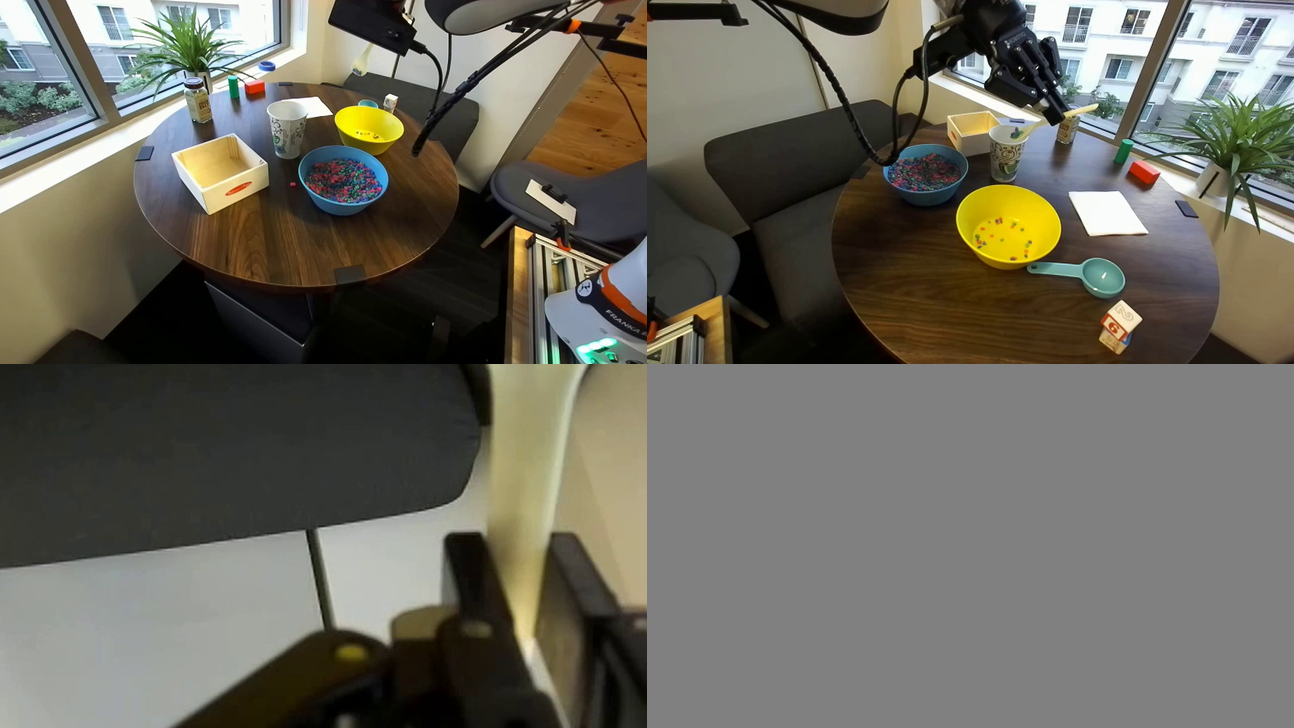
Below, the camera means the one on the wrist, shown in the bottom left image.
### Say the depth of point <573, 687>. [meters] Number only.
0.14

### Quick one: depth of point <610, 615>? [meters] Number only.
0.13

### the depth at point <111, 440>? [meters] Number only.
1.41

